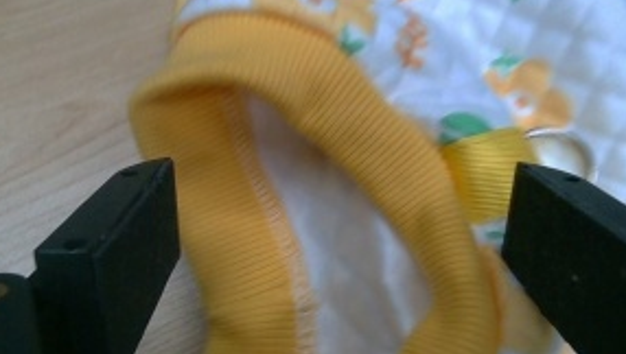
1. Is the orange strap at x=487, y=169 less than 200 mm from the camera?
yep
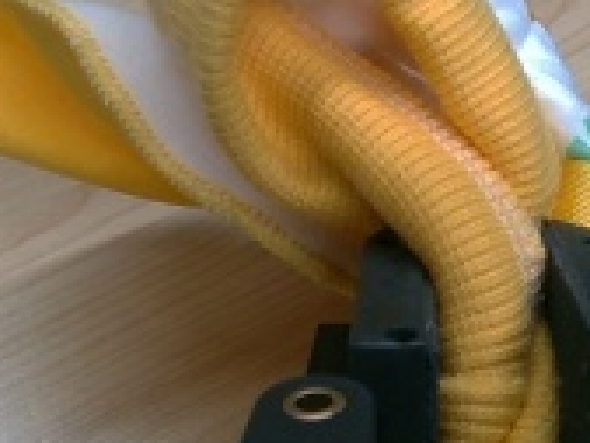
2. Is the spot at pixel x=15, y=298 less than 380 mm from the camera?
yep
